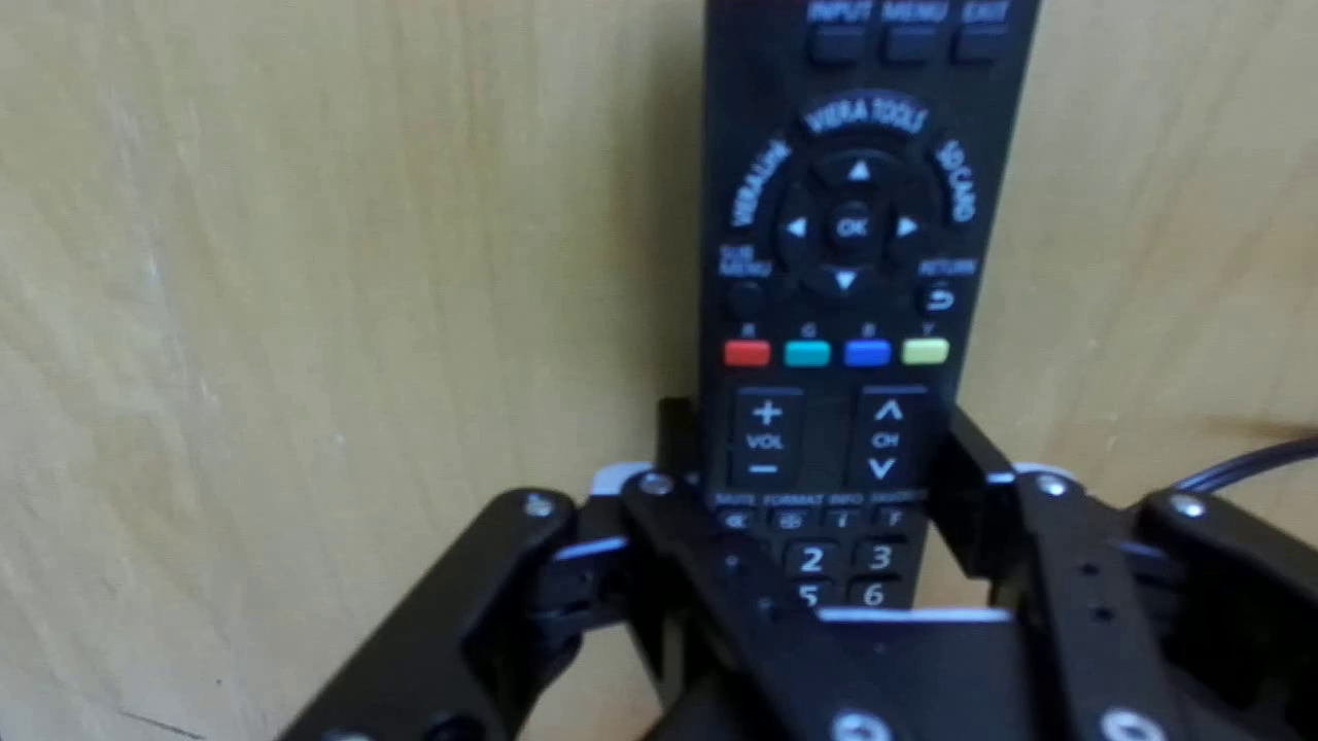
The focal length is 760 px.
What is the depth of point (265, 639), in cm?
19.6
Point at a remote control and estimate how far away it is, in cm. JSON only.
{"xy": [862, 91], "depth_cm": 11.5}
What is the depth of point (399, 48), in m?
0.138
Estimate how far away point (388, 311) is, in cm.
15.9
